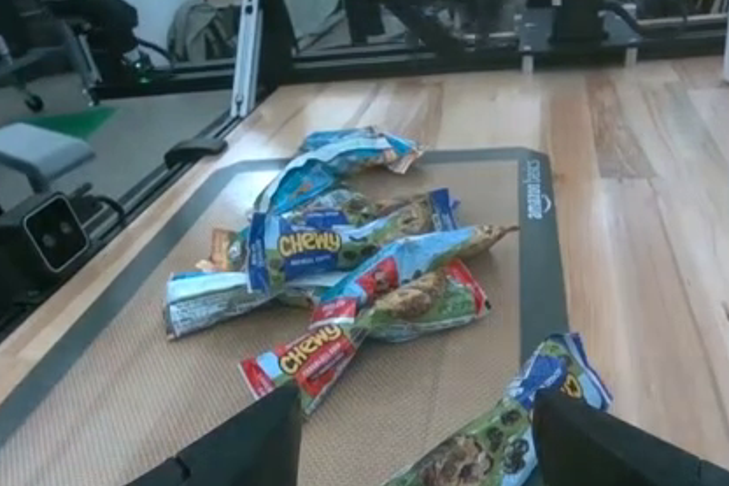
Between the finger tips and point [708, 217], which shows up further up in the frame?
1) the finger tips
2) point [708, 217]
2
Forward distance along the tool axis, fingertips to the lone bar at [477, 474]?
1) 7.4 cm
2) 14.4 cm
1
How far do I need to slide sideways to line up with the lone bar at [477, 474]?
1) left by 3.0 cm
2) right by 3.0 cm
2
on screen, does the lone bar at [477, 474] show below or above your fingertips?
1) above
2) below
2
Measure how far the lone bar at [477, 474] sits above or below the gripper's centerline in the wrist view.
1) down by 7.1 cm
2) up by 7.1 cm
1
